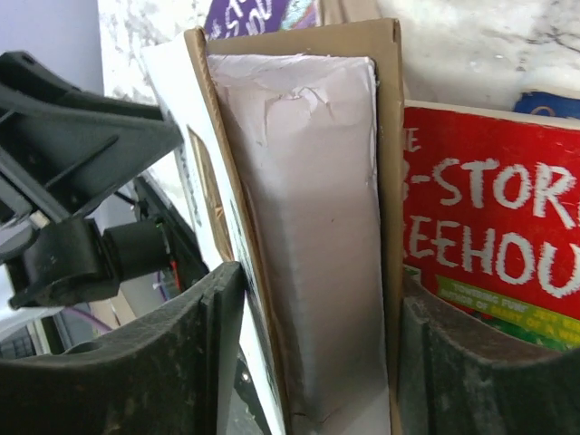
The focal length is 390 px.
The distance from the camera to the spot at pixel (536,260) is 10.5 cm.
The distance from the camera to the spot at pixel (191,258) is 42.8 cm.
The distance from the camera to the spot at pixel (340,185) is 10.0 cm.
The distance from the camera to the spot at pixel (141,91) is 44.8 cm.
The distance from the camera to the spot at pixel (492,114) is 11.0 cm.
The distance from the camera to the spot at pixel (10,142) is 22.5 cm.
